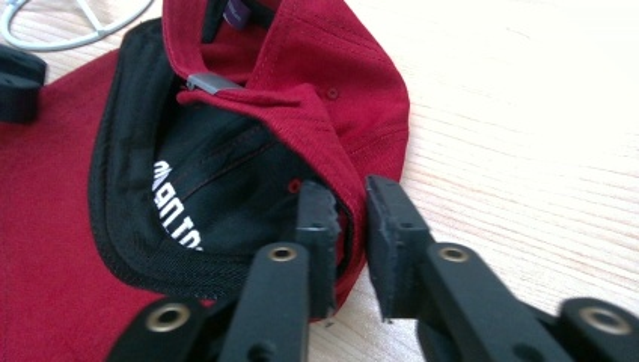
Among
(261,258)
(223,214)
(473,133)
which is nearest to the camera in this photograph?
(261,258)

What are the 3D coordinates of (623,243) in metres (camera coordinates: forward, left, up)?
(0.146, -0.137, -0.028)

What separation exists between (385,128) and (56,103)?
18.4 centimetres

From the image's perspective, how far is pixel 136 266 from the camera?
0.135m

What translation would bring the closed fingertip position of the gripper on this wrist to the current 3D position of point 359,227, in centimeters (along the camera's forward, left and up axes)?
(-1.4, -0.3, -0.5)

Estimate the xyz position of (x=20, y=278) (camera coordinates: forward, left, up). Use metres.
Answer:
(0.143, 0.131, -0.042)

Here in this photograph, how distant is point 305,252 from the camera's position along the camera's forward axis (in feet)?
0.237

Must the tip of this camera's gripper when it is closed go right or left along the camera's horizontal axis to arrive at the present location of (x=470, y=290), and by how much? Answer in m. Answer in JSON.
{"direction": "right", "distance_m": 0.019}

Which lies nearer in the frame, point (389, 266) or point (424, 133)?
point (389, 266)

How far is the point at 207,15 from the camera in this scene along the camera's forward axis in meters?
0.215

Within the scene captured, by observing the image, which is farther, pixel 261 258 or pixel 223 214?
pixel 223 214

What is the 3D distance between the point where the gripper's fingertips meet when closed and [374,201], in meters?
0.020

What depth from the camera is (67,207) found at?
6.51 inches

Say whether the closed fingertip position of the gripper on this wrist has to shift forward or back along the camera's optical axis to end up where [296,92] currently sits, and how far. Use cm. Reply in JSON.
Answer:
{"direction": "forward", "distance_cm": 3.6}

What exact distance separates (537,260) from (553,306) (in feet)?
0.066

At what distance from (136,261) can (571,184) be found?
0.209 metres

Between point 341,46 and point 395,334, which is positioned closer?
point 395,334

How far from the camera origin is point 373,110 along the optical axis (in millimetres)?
178

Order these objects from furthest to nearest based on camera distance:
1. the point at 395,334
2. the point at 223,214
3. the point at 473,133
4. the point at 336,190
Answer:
the point at 473,133 → the point at 223,214 → the point at 395,334 → the point at 336,190

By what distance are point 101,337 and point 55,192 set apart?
9.2 centimetres

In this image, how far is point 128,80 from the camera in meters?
0.177

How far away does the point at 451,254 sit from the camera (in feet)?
0.236

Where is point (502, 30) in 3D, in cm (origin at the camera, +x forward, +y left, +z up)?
(23.3, -13.3, 10.9)

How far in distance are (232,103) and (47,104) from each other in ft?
0.495

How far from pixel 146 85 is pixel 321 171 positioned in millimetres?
133

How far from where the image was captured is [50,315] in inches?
5.08

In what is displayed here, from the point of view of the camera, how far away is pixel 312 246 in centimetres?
7.9
